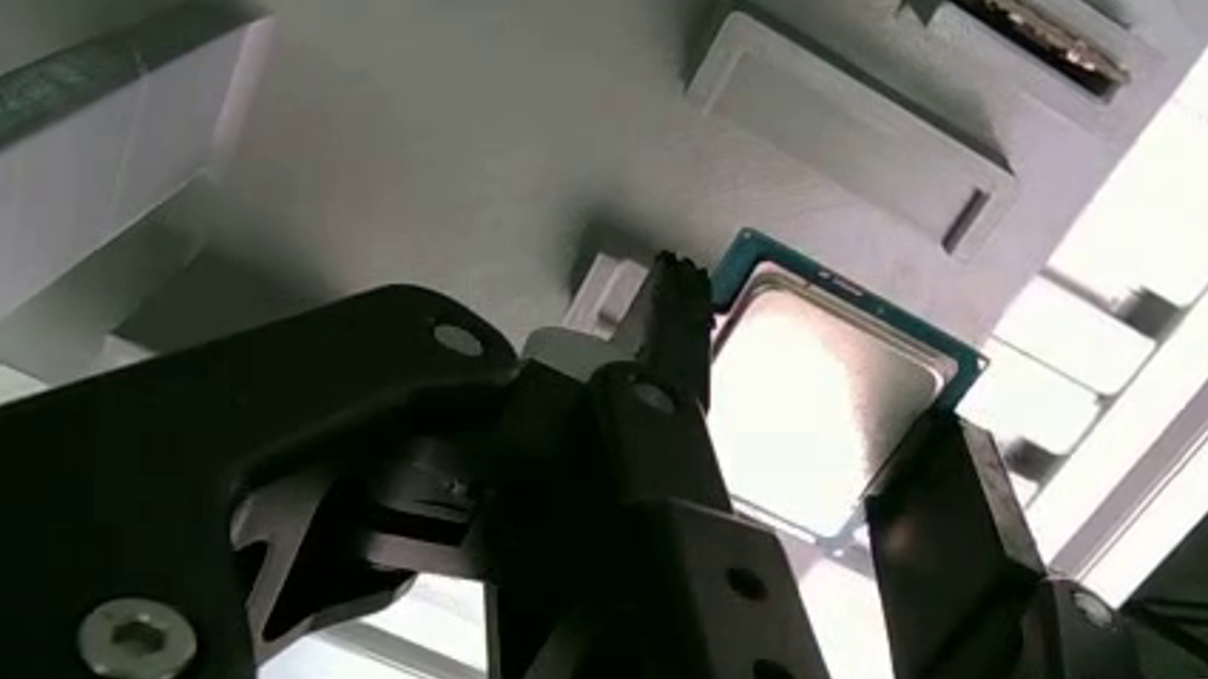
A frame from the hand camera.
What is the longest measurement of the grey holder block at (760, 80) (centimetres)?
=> 5.7 centimeters
